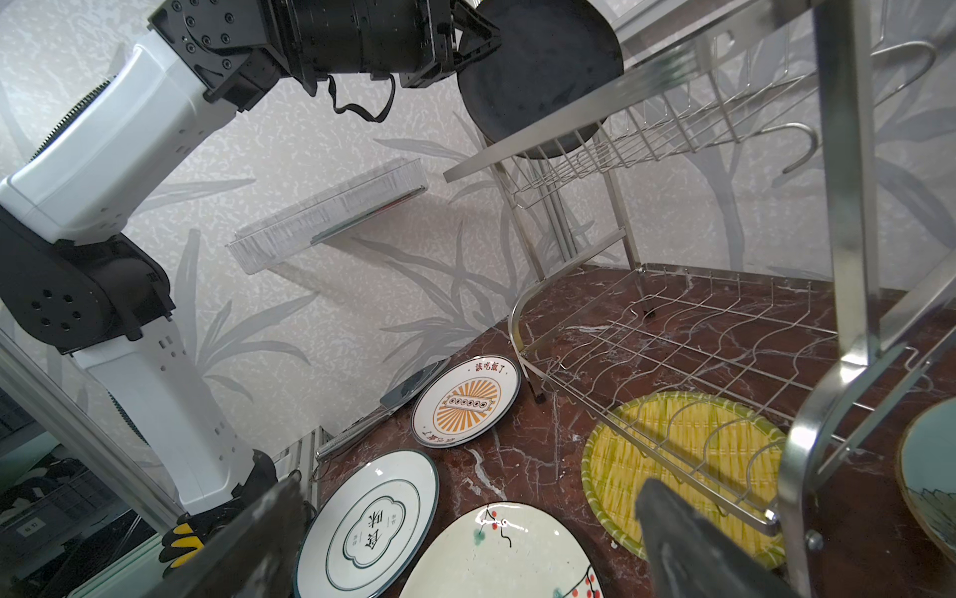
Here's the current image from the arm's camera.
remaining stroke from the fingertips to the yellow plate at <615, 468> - 17.5 centimetres.
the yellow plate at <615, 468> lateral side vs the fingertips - Right.
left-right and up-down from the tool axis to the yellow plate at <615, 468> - Right: 15.9 centimetres and down: 21.4 centimetres.
